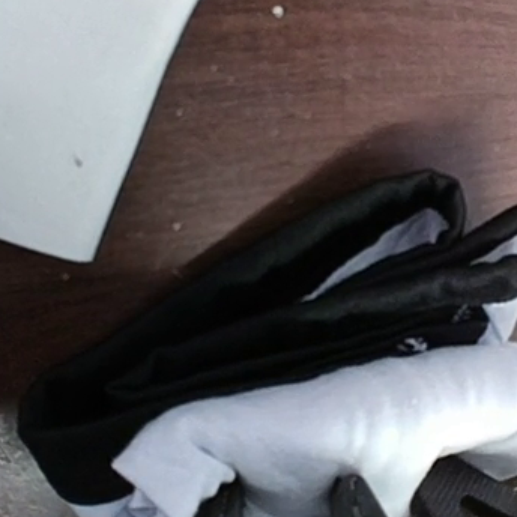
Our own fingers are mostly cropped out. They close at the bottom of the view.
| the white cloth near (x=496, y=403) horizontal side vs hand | Right. |
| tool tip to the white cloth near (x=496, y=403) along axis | 9 mm. |
